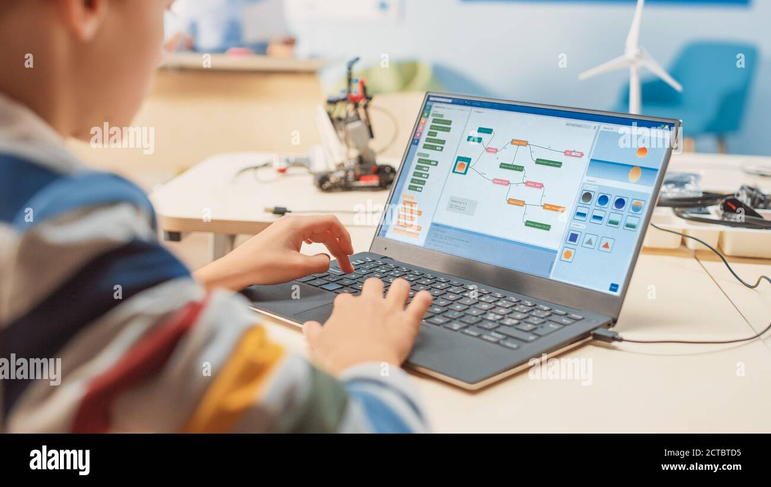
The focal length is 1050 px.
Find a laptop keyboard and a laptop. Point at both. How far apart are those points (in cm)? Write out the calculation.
Laptop keyboard: at (456, 304), depth ≈ 90.8 cm
Laptop: at (503, 231), depth ≈ 97.8 cm
Difference in the image plane ≈ 7.9 cm
Depth difference = 97.8 − 90.8 = 7.0 cm
Total distance = √(difference in the image plane² + depth difference²) = √(7.9² + 7.0²) = 10.6 cm
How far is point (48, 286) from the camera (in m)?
0.62
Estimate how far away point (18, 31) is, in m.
0.65
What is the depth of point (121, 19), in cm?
67.2
